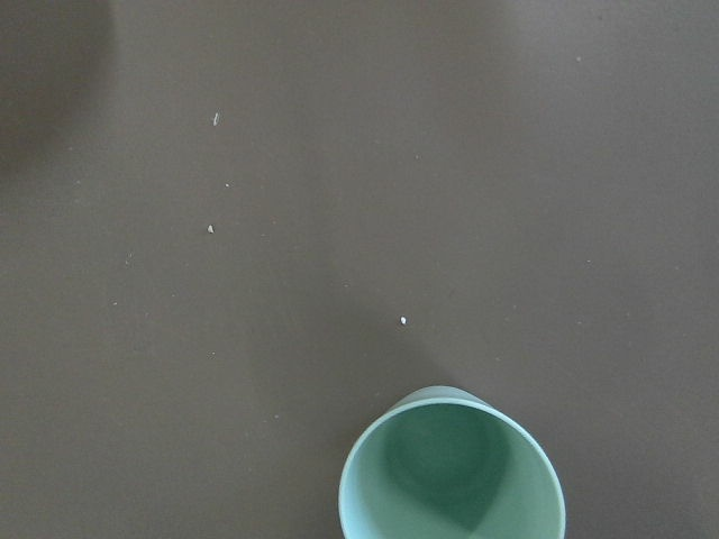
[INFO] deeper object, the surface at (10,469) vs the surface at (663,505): surface at (10,469)
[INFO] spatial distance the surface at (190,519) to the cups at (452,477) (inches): 5
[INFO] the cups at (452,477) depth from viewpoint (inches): 10
